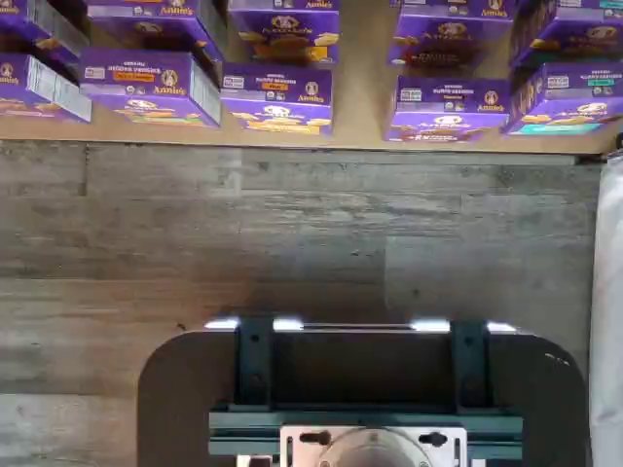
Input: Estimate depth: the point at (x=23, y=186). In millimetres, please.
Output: 1019mm.
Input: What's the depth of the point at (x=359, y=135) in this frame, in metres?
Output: 0.927m.
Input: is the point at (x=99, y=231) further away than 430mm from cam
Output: Yes.
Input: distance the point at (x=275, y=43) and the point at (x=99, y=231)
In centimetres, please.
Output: 44.9cm.
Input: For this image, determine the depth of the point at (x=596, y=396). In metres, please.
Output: 0.972m.
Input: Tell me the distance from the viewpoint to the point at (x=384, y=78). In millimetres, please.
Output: 923mm.
